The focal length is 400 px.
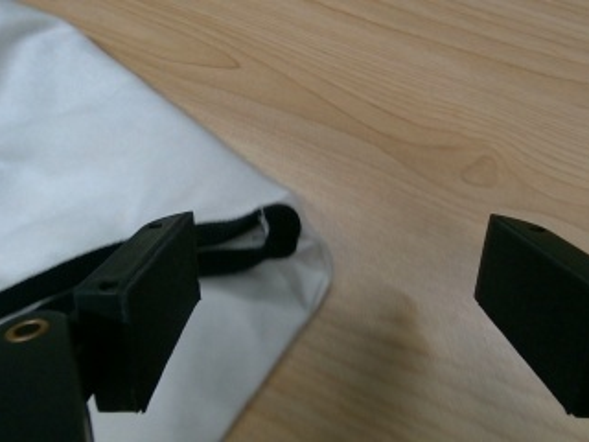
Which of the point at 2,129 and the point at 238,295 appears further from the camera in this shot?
the point at 2,129

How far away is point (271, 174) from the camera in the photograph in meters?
0.146

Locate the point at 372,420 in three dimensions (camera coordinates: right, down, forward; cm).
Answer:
(2.2, 5.7, 11.3)

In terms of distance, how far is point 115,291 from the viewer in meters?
0.063

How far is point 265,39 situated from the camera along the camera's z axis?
17.2 cm

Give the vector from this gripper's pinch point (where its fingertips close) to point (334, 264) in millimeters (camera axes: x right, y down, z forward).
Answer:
(3, 8, 19)

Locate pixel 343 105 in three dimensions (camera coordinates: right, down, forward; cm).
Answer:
(1.9, -4.5, 15.7)

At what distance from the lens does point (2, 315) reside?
124mm

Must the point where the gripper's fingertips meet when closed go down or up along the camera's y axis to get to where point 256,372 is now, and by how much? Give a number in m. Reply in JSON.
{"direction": "down", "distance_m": 0.039}

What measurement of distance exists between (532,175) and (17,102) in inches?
7.92

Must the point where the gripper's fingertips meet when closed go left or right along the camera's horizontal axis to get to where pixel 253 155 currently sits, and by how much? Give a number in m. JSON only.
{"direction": "left", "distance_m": 0.025}

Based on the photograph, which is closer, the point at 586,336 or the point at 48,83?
the point at 586,336

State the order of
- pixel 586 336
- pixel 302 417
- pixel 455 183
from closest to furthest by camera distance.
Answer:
pixel 586 336, pixel 302 417, pixel 455 183

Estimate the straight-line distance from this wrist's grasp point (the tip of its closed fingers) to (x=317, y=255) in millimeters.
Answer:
21

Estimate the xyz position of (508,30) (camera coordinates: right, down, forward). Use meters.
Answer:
(0.093, -0.083, 0.172)

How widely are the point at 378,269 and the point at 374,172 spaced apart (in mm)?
37

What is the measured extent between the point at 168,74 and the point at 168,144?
0.115 feet

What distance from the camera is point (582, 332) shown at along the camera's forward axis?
66 millimetres

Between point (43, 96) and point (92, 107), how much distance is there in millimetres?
23

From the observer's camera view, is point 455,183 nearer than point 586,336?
No

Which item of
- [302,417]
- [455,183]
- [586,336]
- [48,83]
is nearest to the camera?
[586,336]

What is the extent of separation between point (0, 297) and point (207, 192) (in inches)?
2.85

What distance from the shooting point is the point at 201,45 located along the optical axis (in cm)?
17.1

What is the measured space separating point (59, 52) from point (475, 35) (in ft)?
0.588

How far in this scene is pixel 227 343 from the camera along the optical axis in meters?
0.122

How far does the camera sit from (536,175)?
0.144 meters

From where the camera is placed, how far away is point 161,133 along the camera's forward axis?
0.153 m
